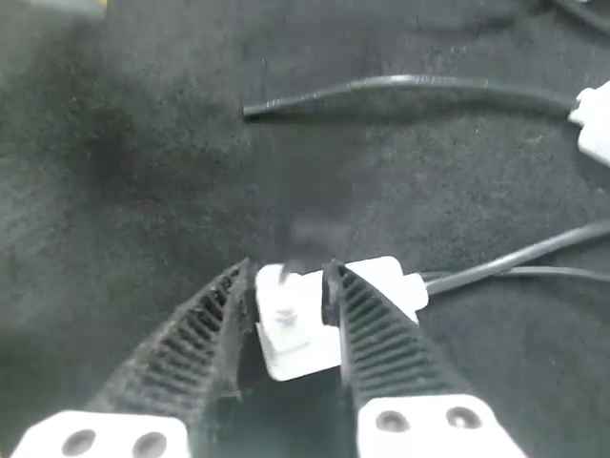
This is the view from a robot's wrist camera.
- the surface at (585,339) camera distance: 0.157 metres
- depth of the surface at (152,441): 0.073 metres
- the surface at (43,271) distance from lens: 0.146 metres
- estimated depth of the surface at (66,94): 0.156 metres
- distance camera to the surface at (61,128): 0.154 metres
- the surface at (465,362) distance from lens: 0.152 metres
